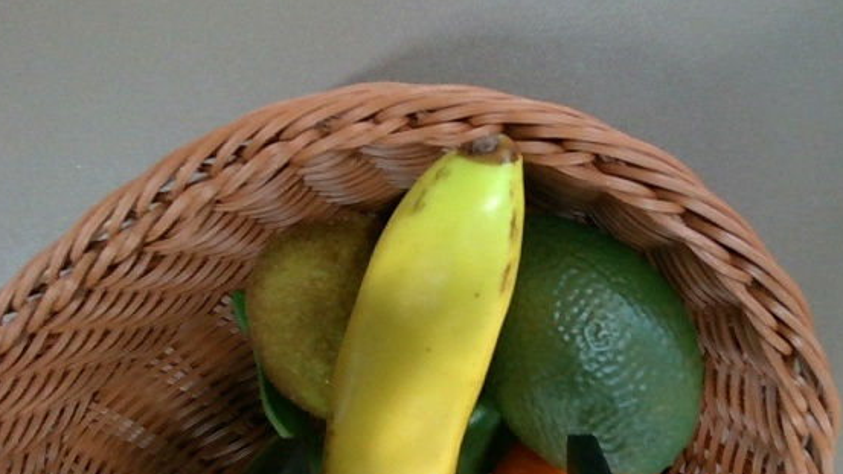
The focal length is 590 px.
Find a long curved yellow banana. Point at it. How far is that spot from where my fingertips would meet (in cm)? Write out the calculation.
Where the fingertips would meet: pixel (437, 458), depth ≈ 16.4 cm
Long curved yellow banana: pixel (436, 287), depth ≈ 13.1 cm
Ahead = object depth − fingertip depth = 13.1 − 16.4 = -3.3 cm
Right of the fingertips ≈ 0.2 cm
Down from the fingertips ≈ -5.0 cm
Total distance = √(ahead² + right² + down²) = √((-3.3)² + 0.2² + (-5.0)²) = 6.0 cm
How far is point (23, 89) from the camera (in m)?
0.21
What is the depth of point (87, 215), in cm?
15.9
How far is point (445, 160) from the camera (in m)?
0.14
